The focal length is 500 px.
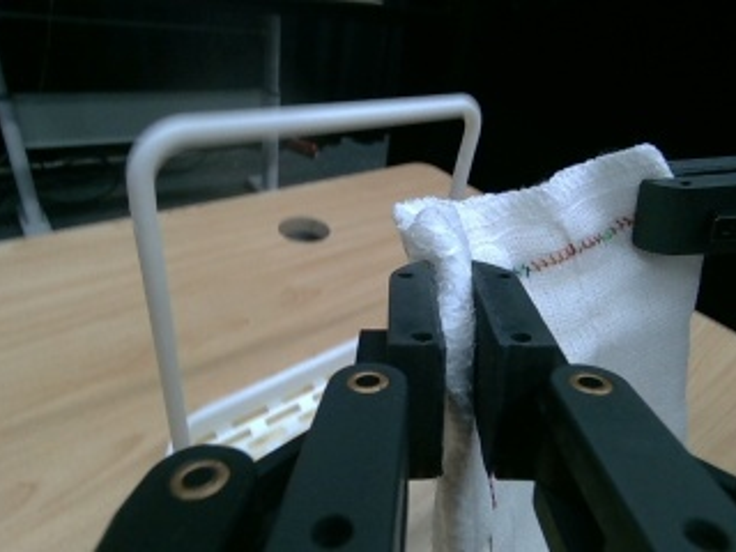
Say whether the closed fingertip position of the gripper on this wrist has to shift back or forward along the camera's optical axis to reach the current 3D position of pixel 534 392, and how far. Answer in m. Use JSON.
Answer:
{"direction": "back", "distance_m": 0.038}

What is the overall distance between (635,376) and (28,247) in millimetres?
439

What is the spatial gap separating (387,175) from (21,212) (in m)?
1.421

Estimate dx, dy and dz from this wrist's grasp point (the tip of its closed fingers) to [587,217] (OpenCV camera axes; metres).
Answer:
(0.052, -0.026, 0.039)

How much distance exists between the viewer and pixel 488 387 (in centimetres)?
8.1

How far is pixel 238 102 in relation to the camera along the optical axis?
168.8cm

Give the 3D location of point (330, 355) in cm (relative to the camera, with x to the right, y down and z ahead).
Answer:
(-2.3, 5.0, 31.9)

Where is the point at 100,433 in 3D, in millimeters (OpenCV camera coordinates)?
(-146, 87, 282)

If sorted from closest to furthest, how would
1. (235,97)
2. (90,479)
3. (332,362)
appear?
(90,479) < (332,362) < (235,97)

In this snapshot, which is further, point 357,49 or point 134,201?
point 357,49

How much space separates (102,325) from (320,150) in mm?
2207

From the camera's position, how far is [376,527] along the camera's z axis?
0.049 meters

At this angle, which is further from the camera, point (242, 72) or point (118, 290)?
point (242, 72)

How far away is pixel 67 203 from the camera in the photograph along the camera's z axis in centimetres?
169.3

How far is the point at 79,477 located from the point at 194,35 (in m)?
1.943

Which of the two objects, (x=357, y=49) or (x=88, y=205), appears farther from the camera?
(x=357, y=49)

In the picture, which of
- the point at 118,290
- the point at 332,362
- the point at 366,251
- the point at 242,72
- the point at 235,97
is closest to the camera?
the point at 332,362

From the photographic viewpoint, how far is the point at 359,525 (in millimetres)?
49

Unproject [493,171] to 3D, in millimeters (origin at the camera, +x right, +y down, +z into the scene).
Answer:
(386, -321, 1509)

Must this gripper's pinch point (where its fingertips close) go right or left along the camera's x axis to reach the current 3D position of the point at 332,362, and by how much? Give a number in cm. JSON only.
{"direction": "left", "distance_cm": 3.9}

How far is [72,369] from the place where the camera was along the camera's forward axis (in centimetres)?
31.7

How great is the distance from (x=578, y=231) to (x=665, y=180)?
31 millimetres

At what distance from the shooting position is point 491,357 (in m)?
0.080

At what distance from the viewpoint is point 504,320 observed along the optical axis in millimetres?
81

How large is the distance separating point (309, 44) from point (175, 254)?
2.032 metres

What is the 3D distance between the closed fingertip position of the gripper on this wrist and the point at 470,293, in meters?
0.016

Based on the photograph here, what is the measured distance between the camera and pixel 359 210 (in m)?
0.540
